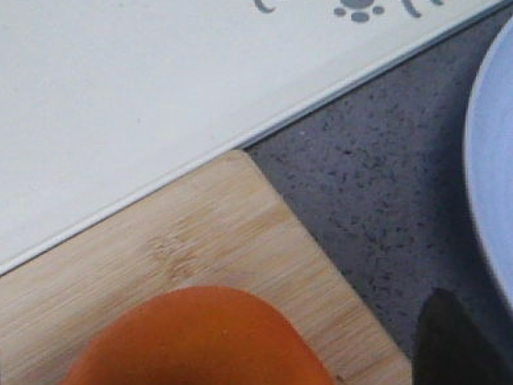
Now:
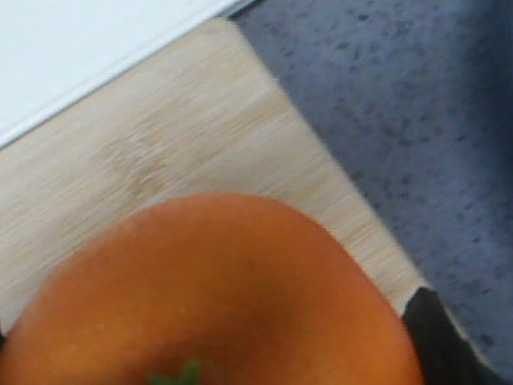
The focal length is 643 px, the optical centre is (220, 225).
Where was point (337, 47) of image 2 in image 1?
[328, 174]
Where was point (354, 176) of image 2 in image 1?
[344, 273]
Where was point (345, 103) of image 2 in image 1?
[335, 216]
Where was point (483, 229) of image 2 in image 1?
hidden
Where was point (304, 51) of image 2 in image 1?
[303, 176]
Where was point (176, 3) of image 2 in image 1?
[204, 137]
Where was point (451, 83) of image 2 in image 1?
[419, 203]
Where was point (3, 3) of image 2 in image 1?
[67, 134]
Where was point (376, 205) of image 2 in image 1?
[362, 296]
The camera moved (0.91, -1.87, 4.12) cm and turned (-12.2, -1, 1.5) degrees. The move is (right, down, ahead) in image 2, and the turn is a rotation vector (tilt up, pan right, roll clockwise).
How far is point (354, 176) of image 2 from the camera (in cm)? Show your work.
In image 1: (344, 273)
Lens distortion: small
Without the rotation = (344, 273) rotated by (12.2, 1, -1.5) degrees = (356, 132)
Parallax in y = 132 - 176 = -44 px
Pixels from centre = 132 - 225 = -93 px
Depth = (focal length * move down - pixels from centre * move ahead) / parallax = (643 * (-1.87) - (-93) * 4.12) / (-44) = (-1202.41 - (-383.16)) / (-44) = -819.25 / (-44) = 18.6 cm
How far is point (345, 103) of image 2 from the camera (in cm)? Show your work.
In image 1: (335, 216)
Lens distortion: small
Without the rotation = (335, 216) rotated by (12.2, 1, -1.5) degrees = (348, 73)
Parallax in y = 73 - 103 = -30 px
Pixels from centre = 73 - 225 = -152 px
Depth = (focal length * move down - pixels from centre * move ahead) / parallax = (643 * (-1.87) - (-152) * 4.12) / (-30) = (-1202.41 - (-626.24)) / (-30) = -576.17 / (-30) = 19.2 cm
